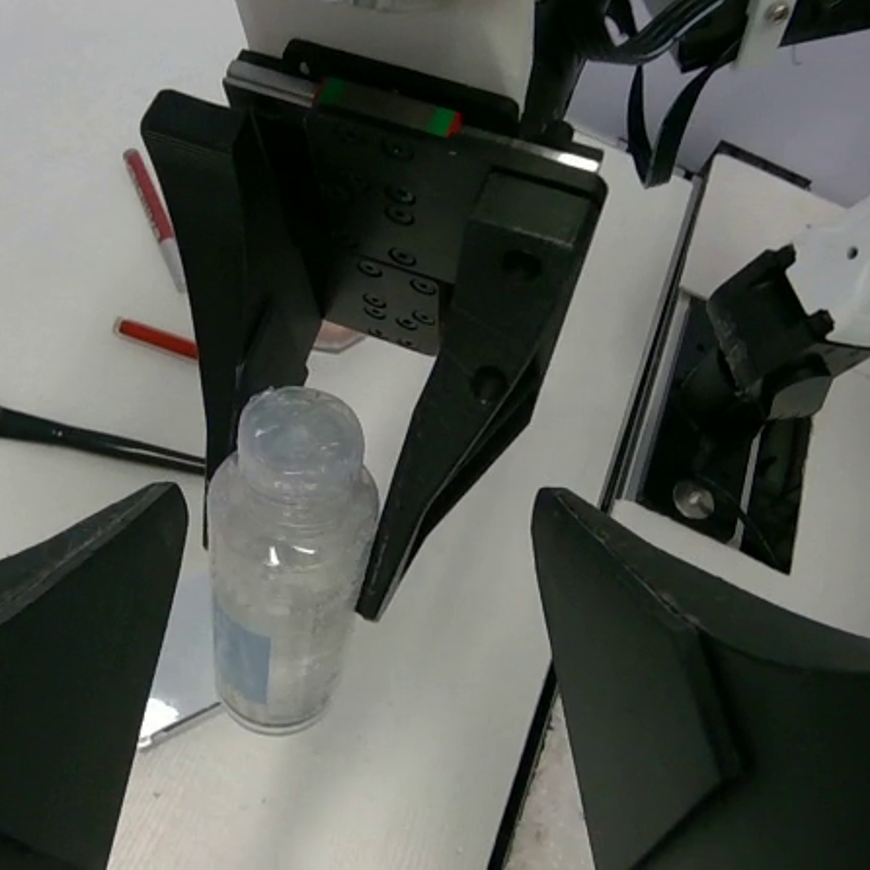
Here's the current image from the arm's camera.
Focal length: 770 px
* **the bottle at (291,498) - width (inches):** 1.4
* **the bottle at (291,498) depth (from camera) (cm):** 16.2
